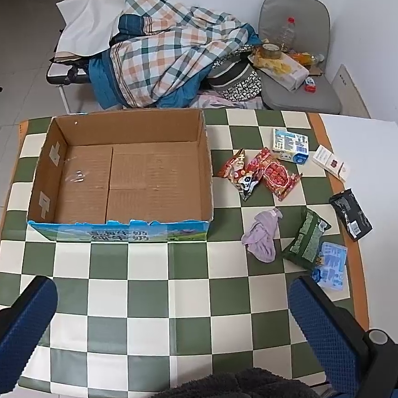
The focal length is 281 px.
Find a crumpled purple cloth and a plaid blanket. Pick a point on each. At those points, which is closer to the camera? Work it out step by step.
Crumpled purple cloth: at (262, 235), depth ≈ 51.2 cm
Plaid blanket: at (171, 62), depth ≈ 104.8 cm
Depths: 51.2 < 104.8
Answer: crumpled purple cloth
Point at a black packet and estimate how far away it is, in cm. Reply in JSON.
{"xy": [351, 214], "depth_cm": 55.1}
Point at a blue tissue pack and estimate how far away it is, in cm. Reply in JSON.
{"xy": [331, 264], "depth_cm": 48.5}
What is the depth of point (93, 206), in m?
0.57
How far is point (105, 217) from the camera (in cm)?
56.1
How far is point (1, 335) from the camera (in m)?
0.07
